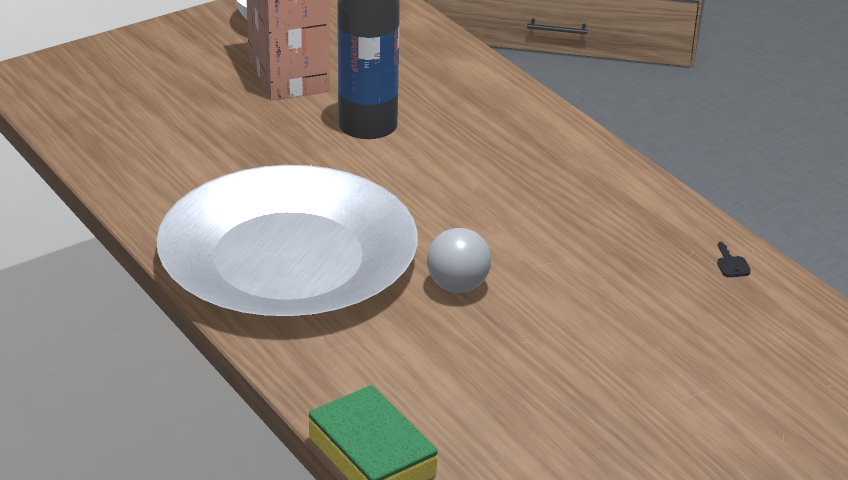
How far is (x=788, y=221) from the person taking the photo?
10.890 ft

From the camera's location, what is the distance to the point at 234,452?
2520mm

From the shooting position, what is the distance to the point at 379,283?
1.527 meters

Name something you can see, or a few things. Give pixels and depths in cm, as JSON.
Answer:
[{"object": "ball", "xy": [459, 260], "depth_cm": 151.5}, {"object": "plate", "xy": [287, 240], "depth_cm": 160.3}]

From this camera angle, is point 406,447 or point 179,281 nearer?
point 406,447

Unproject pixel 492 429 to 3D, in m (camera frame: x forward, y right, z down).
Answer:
(1.406, 0.055, 0.152)

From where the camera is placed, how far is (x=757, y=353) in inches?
58.77

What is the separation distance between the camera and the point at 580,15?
3.747m

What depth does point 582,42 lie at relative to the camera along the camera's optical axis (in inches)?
148.96

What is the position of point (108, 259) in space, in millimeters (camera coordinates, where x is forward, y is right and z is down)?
(2206, -396, 24)

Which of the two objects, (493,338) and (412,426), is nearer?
(412,426)

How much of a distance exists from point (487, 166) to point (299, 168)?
188 mm

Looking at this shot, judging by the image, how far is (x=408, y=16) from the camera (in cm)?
196.4

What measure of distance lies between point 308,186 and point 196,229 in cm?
12.0

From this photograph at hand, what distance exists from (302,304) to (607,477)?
318mm

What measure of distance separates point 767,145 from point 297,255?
212.1 cm

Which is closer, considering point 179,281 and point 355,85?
point 179,281

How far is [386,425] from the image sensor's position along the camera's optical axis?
1365 mm
